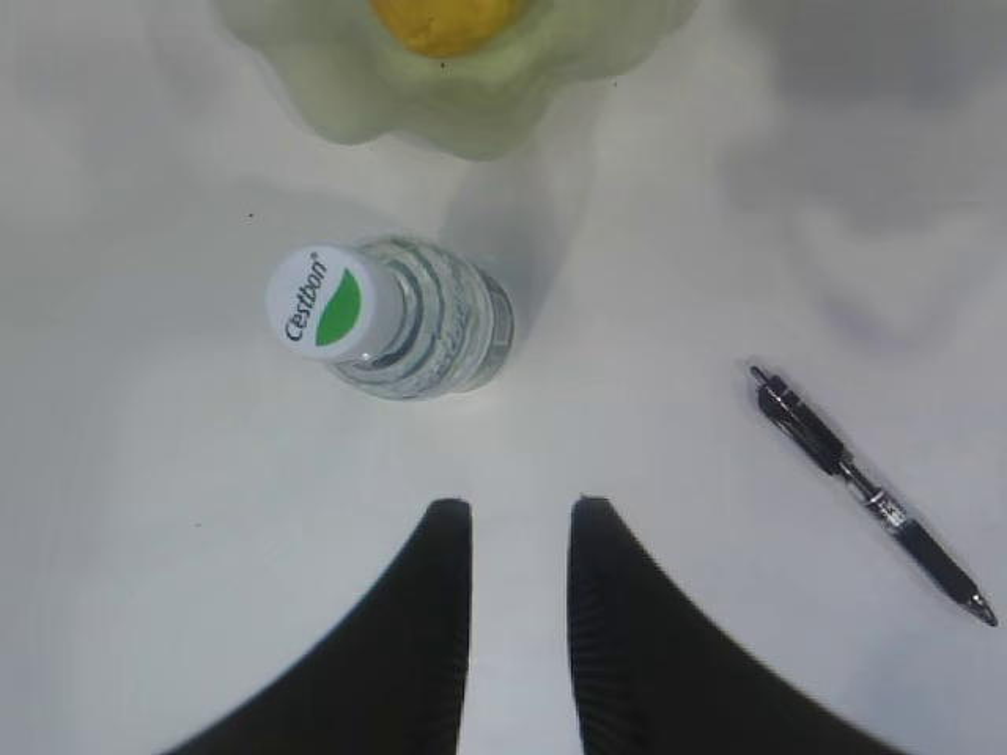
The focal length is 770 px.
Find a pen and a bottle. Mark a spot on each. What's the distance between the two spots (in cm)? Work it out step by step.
Pen: pixel (781, 405), depth ≈ 34.8 cm
Bottle: pixel (400, 315), depth ≈ 21.9 cm
Gap in the image plane ≈ 15.7 cm
Depth gap = 34.8 - 21.9 = 12.9 cm
Total distance = sqrt(gap in the image plane^2 + depth gap^2) = sqrt(15.7^2 + 12.9^2) = 20.3 cm
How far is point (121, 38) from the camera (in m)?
0.416
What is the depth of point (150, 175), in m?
0.412
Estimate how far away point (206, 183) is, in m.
0.406
